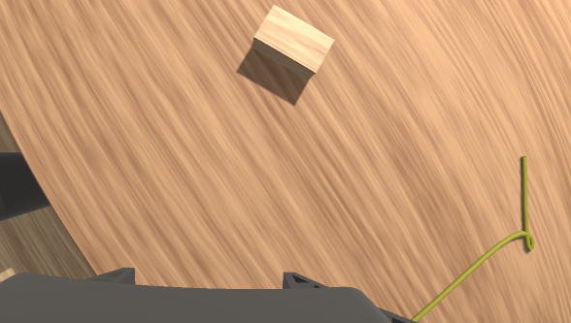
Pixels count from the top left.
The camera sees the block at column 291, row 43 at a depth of 24 cm.
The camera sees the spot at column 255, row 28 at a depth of 27 cm.
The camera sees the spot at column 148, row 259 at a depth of 26 cm.
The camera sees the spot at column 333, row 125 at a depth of 28 cm.
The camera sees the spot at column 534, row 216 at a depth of 31 cm.
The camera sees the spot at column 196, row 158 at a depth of 26 cm.
